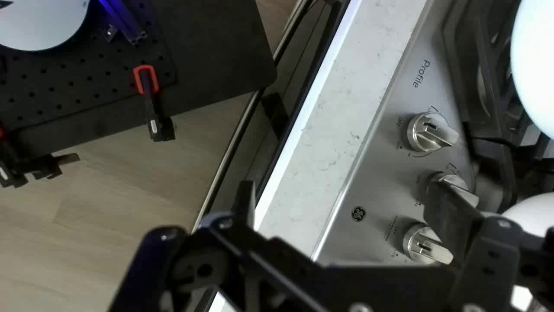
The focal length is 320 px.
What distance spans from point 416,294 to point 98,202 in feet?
3.970

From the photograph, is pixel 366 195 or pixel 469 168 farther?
pixel 469 168

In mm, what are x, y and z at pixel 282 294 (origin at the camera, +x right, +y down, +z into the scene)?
(1, 36, 82)

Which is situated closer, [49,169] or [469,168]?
[469,168]

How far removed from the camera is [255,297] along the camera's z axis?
0.099m

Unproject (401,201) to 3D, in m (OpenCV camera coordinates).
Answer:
(0.136, 0.050, 0.354)

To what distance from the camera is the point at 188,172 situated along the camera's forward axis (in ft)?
3.794

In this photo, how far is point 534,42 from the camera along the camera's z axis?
0.967 feet

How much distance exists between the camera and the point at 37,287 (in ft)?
3.543

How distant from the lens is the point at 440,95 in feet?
1.163

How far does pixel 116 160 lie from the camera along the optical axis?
1093mm

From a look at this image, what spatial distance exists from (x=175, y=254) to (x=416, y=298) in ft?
0.229

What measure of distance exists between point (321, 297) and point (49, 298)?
4.502ft

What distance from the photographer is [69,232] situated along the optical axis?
3.543 ft

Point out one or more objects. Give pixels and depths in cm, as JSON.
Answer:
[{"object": "knob", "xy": [433, 131], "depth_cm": 31.6}]

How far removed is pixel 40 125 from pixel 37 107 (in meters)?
0.024

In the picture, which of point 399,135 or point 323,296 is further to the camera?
point 399,135

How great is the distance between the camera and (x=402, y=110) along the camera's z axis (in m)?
0.345
